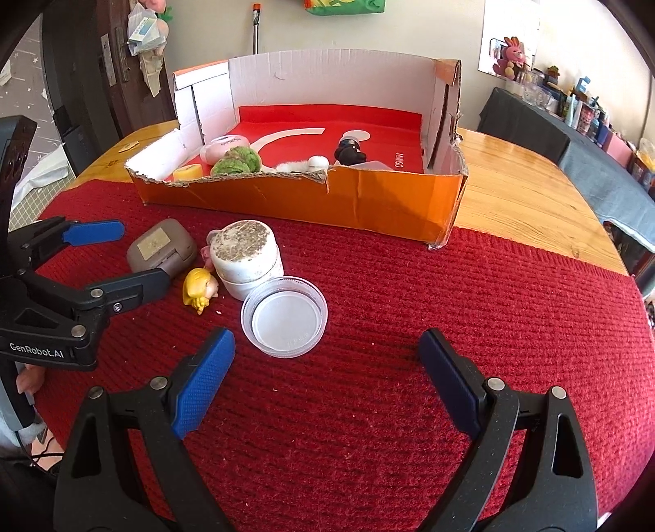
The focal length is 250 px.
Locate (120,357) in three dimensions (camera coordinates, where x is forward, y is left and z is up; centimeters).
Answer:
(10.5, 12.2, -5.7)

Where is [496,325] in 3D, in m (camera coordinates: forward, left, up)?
(0.115, -0.096, -0.036)

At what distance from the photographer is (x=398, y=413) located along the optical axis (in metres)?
0.092

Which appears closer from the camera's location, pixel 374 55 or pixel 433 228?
pixel 433 228

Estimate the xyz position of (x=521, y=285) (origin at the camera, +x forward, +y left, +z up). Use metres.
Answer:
(0.130, -0.130, -0.016)

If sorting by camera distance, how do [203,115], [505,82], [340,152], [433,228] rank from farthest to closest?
[505,82] > [203,115] > [340,152] > [433,228]

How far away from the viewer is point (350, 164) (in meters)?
0.200

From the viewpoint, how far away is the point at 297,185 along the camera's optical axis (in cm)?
12.5

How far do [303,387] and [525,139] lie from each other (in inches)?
38.05

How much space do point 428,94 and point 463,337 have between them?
270 mm

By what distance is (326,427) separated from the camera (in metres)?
0.089

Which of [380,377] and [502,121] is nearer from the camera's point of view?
[380,377]

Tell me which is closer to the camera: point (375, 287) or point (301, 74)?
point (375, 287)

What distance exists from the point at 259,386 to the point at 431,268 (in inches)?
4.52

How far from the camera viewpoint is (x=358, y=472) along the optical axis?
7.5 centimetres

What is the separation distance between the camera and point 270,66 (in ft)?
0.838

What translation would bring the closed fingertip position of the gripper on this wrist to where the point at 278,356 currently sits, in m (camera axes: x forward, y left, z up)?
(-0.020, 0.022, -0.007)

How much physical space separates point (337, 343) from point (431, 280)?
6.6 centimetres

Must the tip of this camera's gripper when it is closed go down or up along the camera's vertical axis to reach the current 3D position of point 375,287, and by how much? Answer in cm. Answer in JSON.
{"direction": "up", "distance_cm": 2.2}

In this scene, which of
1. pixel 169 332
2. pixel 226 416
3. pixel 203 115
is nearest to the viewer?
pixel 226 416

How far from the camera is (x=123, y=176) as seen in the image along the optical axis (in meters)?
0.270

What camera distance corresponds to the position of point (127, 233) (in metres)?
0.174

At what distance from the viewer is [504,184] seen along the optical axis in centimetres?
22.4

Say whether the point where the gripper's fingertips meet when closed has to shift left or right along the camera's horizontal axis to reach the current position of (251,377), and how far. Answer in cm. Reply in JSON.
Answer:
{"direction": "left", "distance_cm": 3.5}

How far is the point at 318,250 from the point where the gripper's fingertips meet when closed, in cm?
5.0

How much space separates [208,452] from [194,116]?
324mm

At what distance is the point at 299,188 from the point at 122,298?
108 mm
